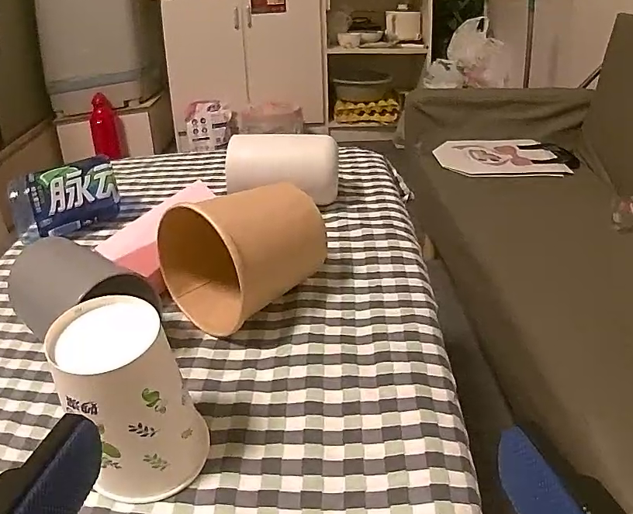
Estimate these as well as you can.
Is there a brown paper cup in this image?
yes
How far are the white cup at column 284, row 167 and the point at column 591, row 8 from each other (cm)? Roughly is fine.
138
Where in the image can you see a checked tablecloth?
column 319, row 460
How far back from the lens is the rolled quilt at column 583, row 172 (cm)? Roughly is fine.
not in frame
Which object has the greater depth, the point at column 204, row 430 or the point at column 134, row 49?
point at column 134, row 49
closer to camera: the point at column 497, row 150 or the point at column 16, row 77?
point at column 497, row 150
